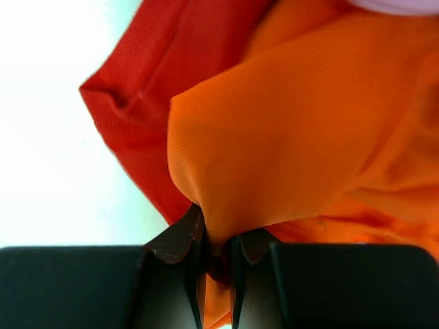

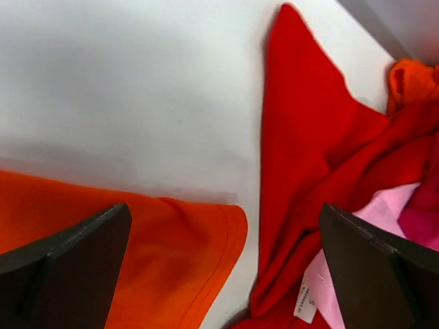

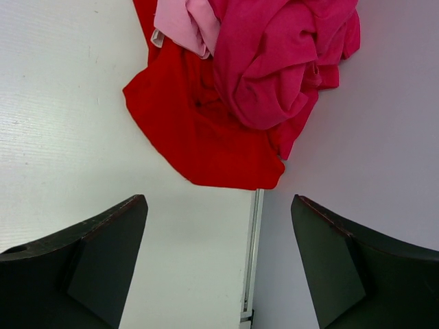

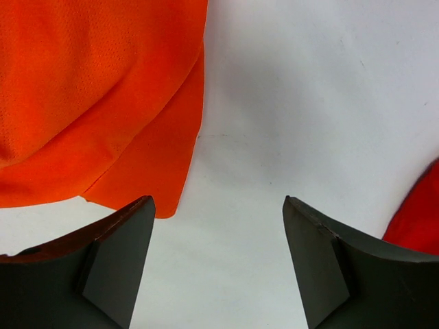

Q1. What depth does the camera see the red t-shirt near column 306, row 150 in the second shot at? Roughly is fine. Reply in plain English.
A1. I'd estimate 22 centimetres.

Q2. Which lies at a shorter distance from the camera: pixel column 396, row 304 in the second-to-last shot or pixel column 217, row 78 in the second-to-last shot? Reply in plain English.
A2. Should be pixel column 396, row 304 in the second-to-last shot.

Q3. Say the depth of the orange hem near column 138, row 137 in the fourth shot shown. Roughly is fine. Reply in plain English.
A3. Estimated at 18 centimetres.

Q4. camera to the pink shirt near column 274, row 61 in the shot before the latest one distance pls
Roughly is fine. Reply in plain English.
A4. 31 centimetres from the camera.

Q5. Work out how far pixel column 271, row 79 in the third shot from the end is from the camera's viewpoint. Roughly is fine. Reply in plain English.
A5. Roughly 19 centimetres.

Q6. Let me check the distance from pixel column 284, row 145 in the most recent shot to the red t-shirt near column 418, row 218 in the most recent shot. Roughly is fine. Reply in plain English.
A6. My estimate is 16 centimetres.

